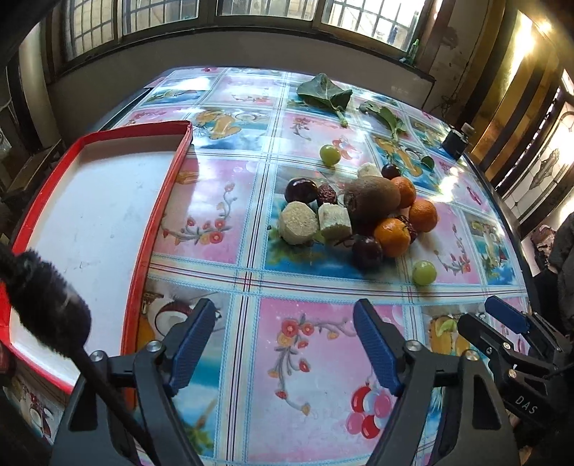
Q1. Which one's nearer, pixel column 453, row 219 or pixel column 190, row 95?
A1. pixel column 453, row 219

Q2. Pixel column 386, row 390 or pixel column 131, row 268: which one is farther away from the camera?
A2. pixel column 131, row 268

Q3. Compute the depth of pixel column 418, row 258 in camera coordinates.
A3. 19.9cm

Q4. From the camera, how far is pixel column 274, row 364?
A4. 13.3cm

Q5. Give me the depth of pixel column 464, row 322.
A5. 16.4cm

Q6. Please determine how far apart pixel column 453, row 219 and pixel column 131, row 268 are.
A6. 37.9cm

